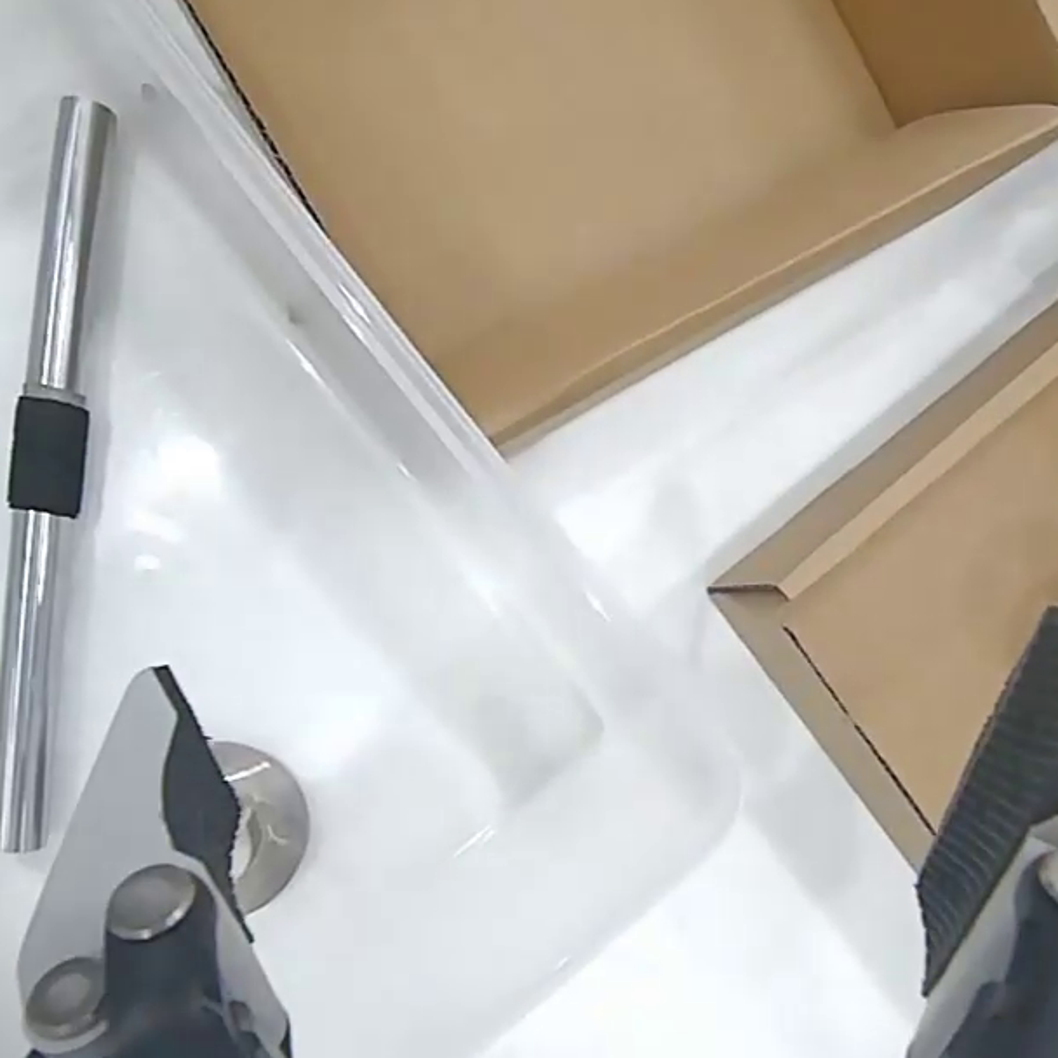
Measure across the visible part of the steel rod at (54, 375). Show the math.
Actual span ≈ 23.0 cm
Opposite edges: (12, 851), (79, 99)
Span in the image = sqrt((79 - 12)^2 + (851 - 99)^2) = 755 px
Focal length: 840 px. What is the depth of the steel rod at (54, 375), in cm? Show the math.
Distance from the camera = focal length * actual span / span in the image = 840 * 23.0 / 755 = 25.6 cm
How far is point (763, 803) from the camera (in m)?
0.310
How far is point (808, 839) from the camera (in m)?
0.314
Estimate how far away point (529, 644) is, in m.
0.291
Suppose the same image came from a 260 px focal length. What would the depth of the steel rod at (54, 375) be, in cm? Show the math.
Distance from the camera = focal length * actual span / span in the image = 260 * 23.0 / 755 = 7.9 cm
